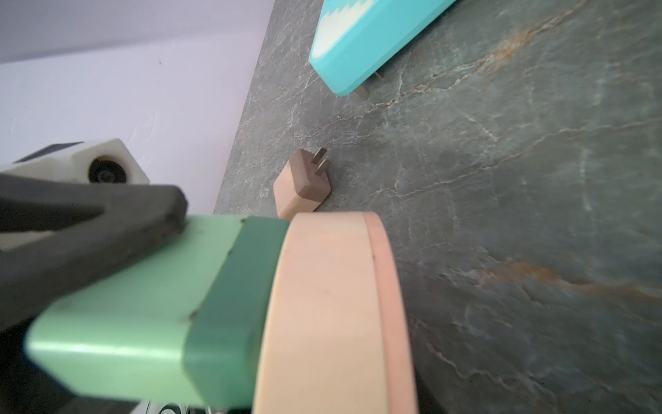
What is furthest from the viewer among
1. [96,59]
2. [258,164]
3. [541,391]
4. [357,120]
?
[96,59]

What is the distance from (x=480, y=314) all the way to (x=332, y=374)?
81 mm

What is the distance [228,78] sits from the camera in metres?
0.430

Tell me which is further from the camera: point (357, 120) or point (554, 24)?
point (357, 120)

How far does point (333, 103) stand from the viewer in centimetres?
20.1

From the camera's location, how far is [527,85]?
10.1cm

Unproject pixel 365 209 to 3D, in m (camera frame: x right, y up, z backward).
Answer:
(0.022, -0.004, -0.151)

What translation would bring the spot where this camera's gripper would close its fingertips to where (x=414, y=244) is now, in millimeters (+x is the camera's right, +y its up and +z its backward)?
(43, 30, -27)

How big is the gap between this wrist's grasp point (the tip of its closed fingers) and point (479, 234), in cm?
7.5

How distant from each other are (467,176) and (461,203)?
12mm

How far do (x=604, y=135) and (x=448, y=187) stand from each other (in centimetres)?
5.3

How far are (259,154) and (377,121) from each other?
18.6 cm

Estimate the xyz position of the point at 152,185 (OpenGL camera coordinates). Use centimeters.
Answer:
(-4.8, 0.4, -6.2)

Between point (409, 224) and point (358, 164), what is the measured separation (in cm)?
5.7

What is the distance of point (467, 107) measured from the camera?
0.117 m

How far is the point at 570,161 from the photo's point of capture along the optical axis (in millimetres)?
86

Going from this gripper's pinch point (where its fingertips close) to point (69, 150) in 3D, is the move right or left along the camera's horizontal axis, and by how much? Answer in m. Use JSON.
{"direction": "left", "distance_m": 0.125}

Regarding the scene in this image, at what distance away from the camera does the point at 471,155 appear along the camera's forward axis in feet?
0.364

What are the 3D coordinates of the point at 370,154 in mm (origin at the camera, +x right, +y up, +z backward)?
(27, 31, -158)

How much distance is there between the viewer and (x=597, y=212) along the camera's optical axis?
0.257ft

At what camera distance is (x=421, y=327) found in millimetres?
111

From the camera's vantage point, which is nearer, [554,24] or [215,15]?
[554,24]

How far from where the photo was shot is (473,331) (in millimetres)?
96

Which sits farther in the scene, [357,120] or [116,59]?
[116,59]

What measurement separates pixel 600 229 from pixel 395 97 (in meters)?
0.115

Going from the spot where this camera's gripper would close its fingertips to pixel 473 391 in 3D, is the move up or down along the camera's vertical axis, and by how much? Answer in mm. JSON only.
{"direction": "down", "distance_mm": 20}

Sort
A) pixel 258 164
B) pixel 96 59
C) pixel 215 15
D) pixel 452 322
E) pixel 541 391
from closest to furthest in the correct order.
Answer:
pixel 541 391 → pixel 452 322 → pixel 258 164 → pixel 96 59 → pixel 215 15
